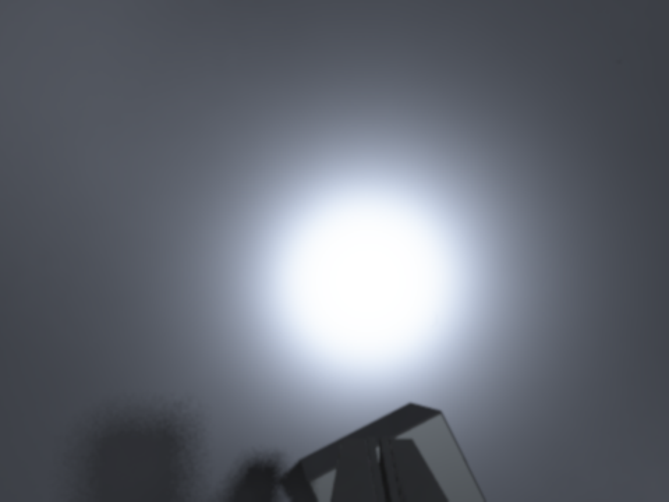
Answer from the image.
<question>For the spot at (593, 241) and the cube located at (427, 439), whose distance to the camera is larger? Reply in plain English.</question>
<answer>The spot at (593, 241) is deeper.</answer>
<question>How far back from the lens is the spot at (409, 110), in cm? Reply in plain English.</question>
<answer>Looks like 23.6 centimeters.</answer>
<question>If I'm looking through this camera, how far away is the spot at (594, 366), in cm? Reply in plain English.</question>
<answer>The depth is 22.5 centimeters.</answer>
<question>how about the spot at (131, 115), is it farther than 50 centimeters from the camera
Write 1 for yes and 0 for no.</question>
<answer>0</answer>
